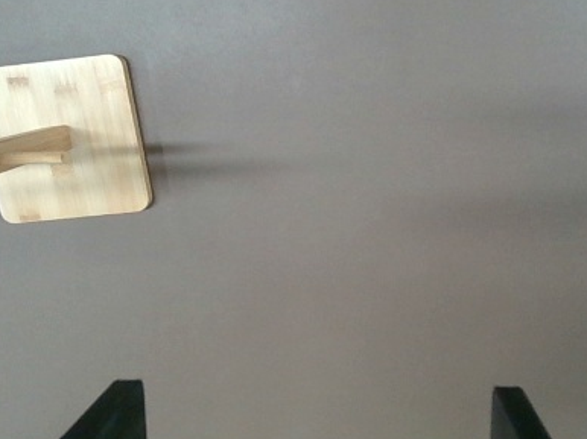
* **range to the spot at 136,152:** 24.2 inches
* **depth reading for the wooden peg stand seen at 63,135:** 23.9 inches
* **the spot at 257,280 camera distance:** 25.5 inches
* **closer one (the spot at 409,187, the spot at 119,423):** the spot at 119,423
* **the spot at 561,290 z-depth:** 24.0 inches
